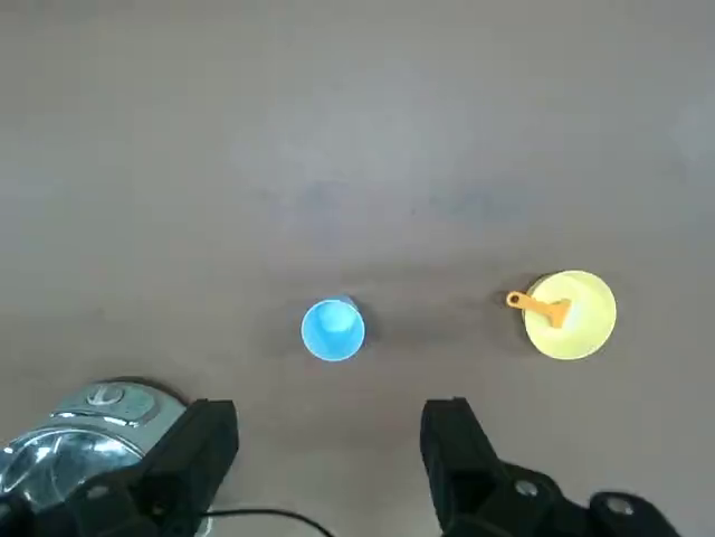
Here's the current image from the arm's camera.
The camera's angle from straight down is 8°.
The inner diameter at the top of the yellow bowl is 0.110 m.
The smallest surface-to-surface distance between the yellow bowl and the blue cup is 0.206 m.
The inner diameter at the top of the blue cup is 0.067 m.
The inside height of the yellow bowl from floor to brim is 0.042 m.
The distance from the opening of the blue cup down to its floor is 0.072 m.
